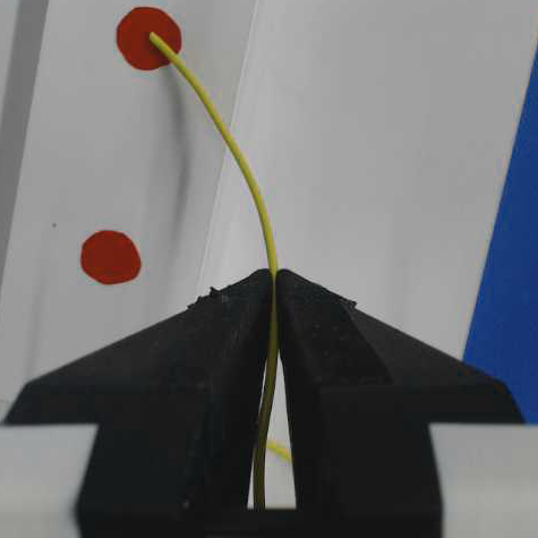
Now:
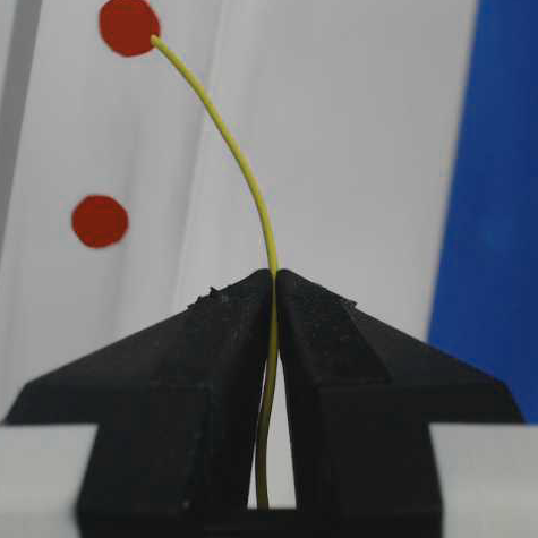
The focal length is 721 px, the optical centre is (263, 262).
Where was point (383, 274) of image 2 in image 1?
[457, 121]
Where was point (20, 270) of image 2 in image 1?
[58, 91]
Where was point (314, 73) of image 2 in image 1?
out of view
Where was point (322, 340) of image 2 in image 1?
on the gripper
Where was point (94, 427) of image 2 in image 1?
on the gripper
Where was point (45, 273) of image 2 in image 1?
[86, 96]
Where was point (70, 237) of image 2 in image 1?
[114, 55]
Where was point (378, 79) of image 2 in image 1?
out of view
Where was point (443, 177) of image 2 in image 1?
[530, 13]
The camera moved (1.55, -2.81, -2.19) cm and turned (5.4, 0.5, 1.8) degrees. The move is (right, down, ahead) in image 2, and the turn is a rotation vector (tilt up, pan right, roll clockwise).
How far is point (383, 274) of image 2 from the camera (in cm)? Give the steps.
In image 1: (457, 121)
Lens distortion: small
With the camera's turn undone = (457, 121) rotated by (-5.4, -0.5, -1.8) degrees = (444, 185)
Disparity in y = 185 - 274 = -89 px
Pixels from centre = 185 - 262 = -77 px
Depth = (focal length × move down - pixels from centre × move ahead) / disparity = (721 × (-2.81) - (-77) × (-2.19)) / (-89) = (-2026.01 - 168.63) / (-89) = -2194.64 / (-89) = 24.7 cm
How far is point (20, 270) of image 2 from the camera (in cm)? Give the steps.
In image 1: (58, 91)
Lens distortion: small
With the camera's turn undone = (58, 91) rotated by (-5.4, -0.5, -1.8) degrees = (51, 168)
Disparity in y = 168 - 270 = -102 px
Pixels from centre = 168 - 262 = -94 px
Depth = (focal length × move down - pixels from centre × move ahead) / disparity = (721 × (-2.81) - (-94) × (-2.19)) / (-102) = (-2026.01 - 205.86) / (-102) = -2231.87 / (-102) = 21.9 cm
